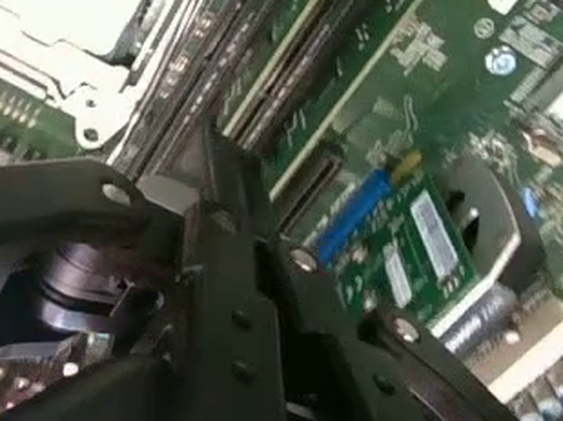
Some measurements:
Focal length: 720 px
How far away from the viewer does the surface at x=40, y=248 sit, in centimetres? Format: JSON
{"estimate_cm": 10.3}
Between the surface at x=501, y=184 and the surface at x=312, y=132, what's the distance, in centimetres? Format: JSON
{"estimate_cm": 5.4}
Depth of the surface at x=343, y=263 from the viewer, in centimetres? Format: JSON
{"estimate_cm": 23.2}
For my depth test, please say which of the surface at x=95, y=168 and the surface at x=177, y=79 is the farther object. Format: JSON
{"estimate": "surface at x=177, y=79"}
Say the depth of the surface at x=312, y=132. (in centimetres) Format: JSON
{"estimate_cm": 21.4}
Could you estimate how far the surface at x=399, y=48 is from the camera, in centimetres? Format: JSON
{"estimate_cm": 21.6}
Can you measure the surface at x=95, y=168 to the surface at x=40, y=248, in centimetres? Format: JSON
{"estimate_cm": 2.2}
